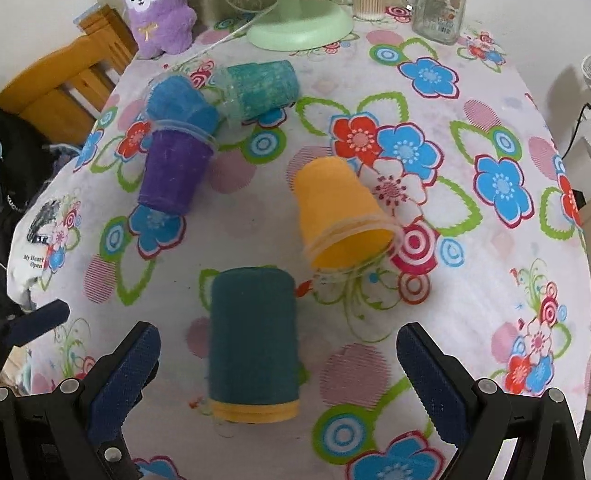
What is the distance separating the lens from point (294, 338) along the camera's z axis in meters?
0.19

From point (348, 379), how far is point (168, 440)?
0.602 feet

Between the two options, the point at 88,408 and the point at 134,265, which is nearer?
the point at 88,408

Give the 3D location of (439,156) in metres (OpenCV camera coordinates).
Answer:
(0.150, -0.086, 0.260)

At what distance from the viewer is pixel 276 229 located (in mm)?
261

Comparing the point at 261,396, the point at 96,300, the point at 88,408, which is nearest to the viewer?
the point at 88,408

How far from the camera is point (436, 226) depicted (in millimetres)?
238

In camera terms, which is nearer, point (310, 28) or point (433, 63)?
point (433, 63)

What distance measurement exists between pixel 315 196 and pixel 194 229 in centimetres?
13.9

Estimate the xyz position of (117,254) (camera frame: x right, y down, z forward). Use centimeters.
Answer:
(-20.3, 1.6, 28.2)

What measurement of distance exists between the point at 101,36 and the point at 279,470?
763 millimetres

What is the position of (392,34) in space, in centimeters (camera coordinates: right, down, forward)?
(15.5, -31.7, 34.0)

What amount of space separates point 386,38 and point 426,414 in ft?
1.55

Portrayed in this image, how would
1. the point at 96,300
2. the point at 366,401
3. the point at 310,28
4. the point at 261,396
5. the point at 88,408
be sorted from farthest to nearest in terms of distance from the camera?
1. the point at 310,28
2. the point at 96,300
3. the point at 366,401
4. the point at 261,396
5. the point at 88,408

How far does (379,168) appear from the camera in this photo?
0.870 feet

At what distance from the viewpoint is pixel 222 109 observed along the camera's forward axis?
32.7cm

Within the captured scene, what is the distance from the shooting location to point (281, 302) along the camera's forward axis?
0.631 feet

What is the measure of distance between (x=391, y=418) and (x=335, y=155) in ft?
0.82

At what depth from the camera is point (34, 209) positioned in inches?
19.31

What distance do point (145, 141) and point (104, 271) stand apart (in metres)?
0.18

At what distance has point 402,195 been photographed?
0.827 feet

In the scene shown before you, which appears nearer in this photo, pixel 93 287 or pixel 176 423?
pixel 176 423

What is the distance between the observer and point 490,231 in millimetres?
227
